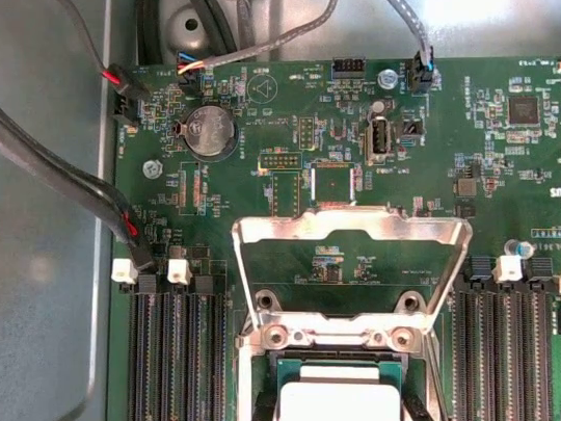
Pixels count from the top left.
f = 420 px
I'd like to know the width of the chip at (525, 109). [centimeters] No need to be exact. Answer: 1cm.
